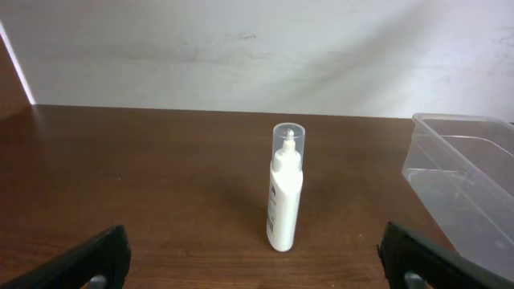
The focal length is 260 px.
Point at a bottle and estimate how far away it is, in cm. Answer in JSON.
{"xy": [286, 173], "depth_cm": 24.5}
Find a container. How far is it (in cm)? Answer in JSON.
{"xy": [458, 171], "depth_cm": 29.0}
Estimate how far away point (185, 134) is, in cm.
51.8
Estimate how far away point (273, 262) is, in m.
0.277
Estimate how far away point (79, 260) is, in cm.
6.9
